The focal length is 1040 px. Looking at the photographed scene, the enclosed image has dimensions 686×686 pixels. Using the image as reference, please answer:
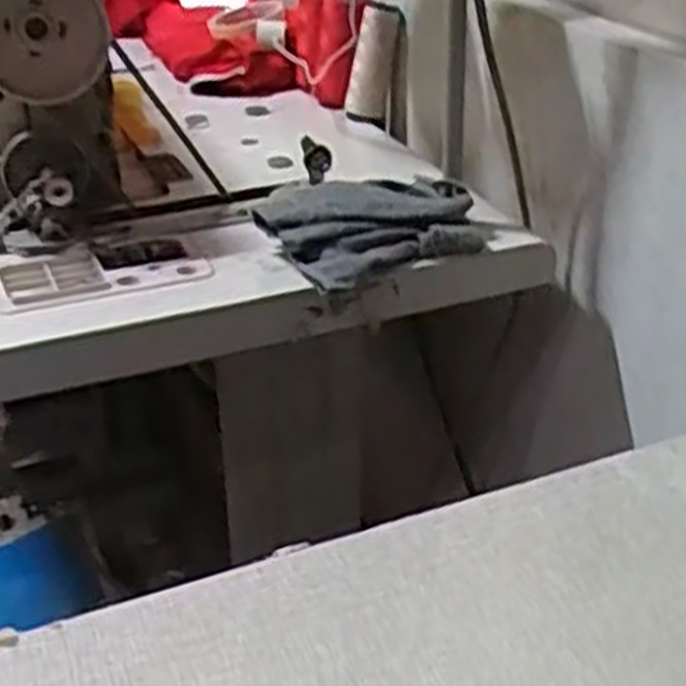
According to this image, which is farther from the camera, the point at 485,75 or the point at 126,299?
the point at 485,75

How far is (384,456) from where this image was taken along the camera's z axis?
99.5 cm

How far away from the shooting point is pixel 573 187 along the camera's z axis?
0.851m

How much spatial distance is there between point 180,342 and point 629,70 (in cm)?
37.7

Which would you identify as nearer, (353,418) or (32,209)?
(32,209)

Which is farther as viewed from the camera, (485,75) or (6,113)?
(485,75)

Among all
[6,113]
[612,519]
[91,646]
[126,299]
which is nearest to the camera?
[91,646]

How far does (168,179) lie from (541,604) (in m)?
0.584

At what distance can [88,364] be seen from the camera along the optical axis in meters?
0.692

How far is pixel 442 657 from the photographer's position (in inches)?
17.19

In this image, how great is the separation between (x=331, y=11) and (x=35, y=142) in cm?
39.9

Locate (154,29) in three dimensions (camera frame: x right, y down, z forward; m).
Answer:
(-0.234, -0.388, 1.312)

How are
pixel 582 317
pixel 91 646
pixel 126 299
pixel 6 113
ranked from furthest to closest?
pixel 582 317 > pixel 6 113 > pixel 126 299 > pixel 91 646

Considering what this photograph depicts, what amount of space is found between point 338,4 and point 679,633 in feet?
2.558

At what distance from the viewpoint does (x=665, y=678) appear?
0.422m

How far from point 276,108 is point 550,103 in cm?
33.4

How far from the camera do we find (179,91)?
46.17 inches

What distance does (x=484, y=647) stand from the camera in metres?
0.439

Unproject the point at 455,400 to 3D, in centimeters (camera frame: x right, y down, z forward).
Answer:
(10.6, 5.4, 97.1)

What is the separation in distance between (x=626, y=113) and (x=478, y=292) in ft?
0.566

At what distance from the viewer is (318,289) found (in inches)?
28.97

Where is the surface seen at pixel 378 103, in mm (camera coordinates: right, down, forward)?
(38, -256, 1118)

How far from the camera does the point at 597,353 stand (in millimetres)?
905
